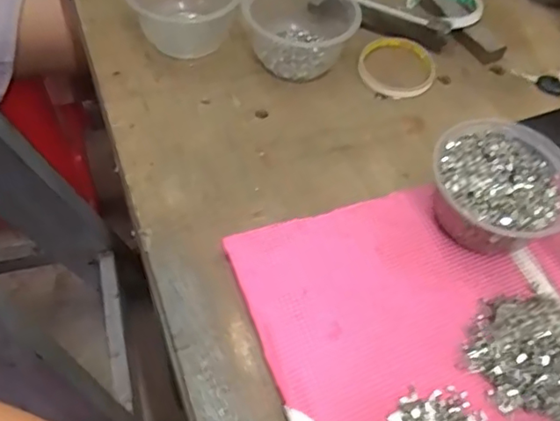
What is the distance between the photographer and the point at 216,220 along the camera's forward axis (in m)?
0.485

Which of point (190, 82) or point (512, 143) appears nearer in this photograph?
point (512, 143)

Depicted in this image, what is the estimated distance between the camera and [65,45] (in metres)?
0.822

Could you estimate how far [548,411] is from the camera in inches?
15.42

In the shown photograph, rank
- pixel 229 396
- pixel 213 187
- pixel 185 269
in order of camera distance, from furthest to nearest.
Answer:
pixel 213 187 → pixel 185 269 → pixel 229 396

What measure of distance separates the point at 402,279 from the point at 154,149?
0.243m

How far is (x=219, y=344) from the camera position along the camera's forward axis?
42.1 cm

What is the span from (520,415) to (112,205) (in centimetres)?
106.0

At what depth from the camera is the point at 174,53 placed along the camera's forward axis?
1.941 ft

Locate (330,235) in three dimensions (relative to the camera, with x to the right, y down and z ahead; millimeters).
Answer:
(42, 20, 469)

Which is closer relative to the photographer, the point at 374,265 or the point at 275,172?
the point at 374,265

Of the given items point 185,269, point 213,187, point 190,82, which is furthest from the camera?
point 190,82

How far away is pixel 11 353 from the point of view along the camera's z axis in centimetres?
65.1

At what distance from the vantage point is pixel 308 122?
0.560 metres

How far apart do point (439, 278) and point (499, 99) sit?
25.0 centimetres

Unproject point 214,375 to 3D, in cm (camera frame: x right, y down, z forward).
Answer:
(-4.6, 11.6, 40.8)

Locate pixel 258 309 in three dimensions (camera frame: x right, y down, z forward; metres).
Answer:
(-0.016, 0.073, 0.430)

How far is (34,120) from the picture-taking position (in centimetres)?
106.7

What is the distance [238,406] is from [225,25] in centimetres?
39.1

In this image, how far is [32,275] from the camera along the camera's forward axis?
115.8cm

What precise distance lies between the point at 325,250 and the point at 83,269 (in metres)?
0.781

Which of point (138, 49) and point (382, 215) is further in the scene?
point (138, 49)

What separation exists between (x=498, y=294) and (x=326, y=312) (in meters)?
0.140
